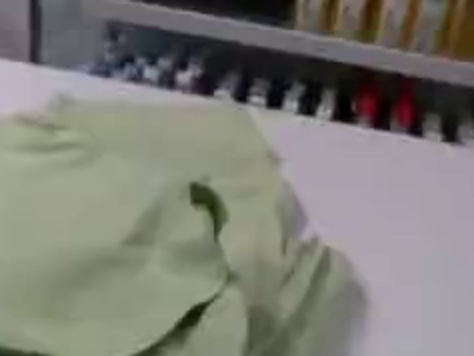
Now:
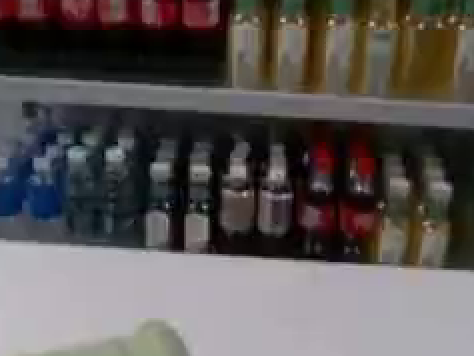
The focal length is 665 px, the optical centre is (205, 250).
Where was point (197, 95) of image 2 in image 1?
[263, 31]
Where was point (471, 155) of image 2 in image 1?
out of view
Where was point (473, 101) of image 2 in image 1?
out of view
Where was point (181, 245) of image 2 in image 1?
hidden
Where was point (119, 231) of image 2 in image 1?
hidden
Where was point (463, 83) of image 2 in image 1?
out of view
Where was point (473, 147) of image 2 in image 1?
out of view
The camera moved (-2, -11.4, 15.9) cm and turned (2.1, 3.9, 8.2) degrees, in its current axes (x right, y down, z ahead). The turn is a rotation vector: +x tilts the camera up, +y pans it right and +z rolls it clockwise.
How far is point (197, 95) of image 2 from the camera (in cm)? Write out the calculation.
Match in image 1: (263, 31)
Lens distortion: small
Without the rotation = (263, 31) rotated by (-2.1, -3.9, -8.2) degrees = (188, 55)
Parallax in y = 55 - 95 = -40 px
Pixels from centre = 55 - 250 = -195 px
Depth = (focal length · move down - pixels from centre · move ahead) / parallax = (665 · (-11.4) - (-195) · 15.9) / (-40) = (-7581 - (-3100.5)) / (-40) = -4480.5 / (-40) = 112.0 cm
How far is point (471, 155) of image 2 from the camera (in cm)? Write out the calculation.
Match in image 1: out of view, so can't triangulate
Estimated depth ≈ 119.3 cm
